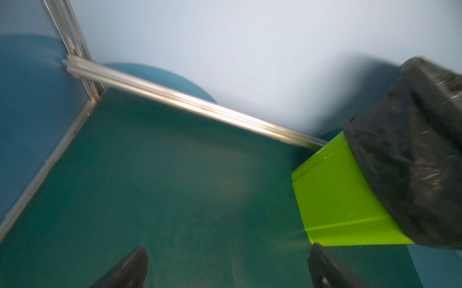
how far is the lime-green bin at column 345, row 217 off the gripper centerline, left or right?
a. 26.8 cm to the right b. 26.8 cm to the left
a

In gripper-forward terms, how far away is the lime-green bin from the tips?
a. 19.9 cm b. 94.7 cm c. 43.5 cm d. 206.5 cm
a

